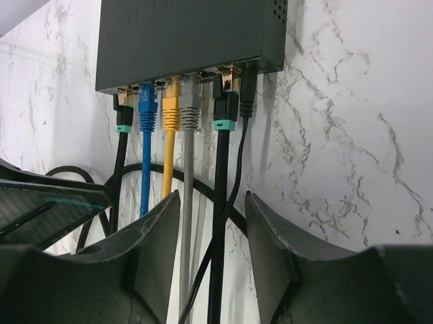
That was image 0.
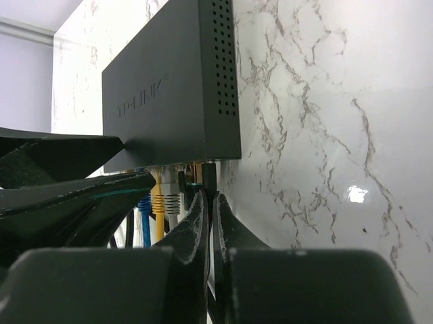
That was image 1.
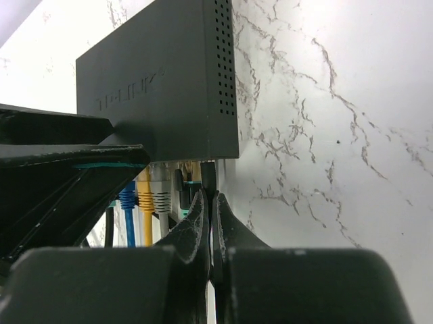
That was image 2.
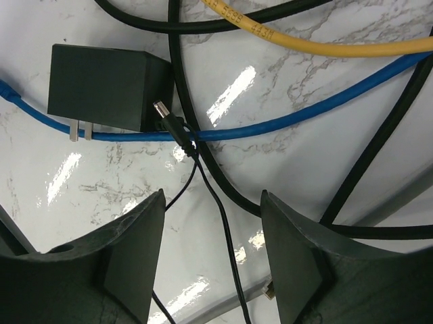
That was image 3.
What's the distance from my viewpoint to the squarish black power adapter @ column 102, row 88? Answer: 152 millimetres
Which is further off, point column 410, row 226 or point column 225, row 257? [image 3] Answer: point column 225, row 257
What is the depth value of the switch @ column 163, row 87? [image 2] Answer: 156 millimetres
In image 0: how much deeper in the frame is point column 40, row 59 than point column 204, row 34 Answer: 240 millimetres
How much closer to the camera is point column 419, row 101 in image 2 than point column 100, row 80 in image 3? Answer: 54 millimetres
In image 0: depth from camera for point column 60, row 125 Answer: 333 millimetres
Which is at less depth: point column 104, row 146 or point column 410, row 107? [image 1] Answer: point column 410, row 107
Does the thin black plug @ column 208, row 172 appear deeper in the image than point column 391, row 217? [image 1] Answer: yes
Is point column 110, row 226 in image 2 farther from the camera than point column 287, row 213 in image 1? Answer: yes
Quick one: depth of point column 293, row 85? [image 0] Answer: 139 millimetres
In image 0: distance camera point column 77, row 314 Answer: 46 millimetres
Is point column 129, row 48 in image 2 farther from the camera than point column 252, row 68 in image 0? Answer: yes
